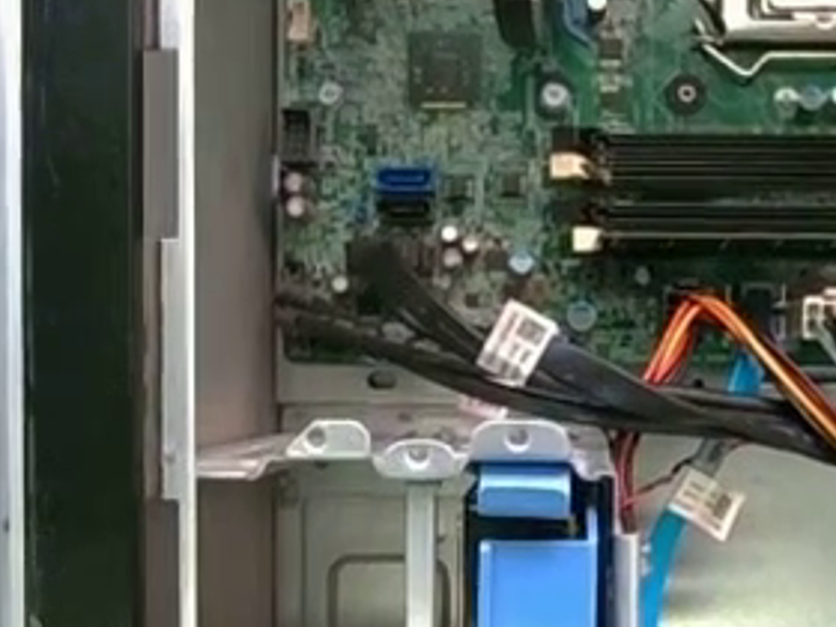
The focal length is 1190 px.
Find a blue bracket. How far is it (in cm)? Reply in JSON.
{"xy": [538, 583], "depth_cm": 21.3}
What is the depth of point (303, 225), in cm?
34.8
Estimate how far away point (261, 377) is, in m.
0.339
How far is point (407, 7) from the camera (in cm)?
34.9
